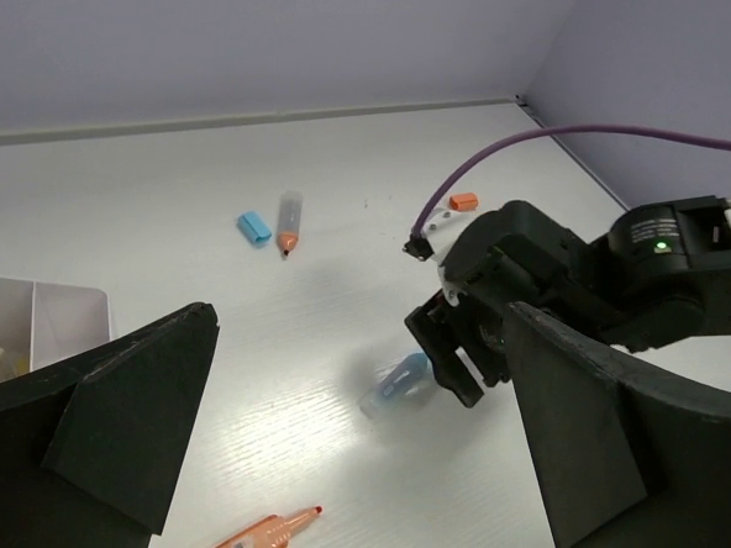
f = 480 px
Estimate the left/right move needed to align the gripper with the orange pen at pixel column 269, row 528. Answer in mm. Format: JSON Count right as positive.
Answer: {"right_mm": -76}
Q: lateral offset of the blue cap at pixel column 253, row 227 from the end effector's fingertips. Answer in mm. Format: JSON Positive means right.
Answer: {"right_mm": -134}
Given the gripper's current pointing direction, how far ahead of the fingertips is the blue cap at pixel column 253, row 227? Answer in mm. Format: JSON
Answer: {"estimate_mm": 295}
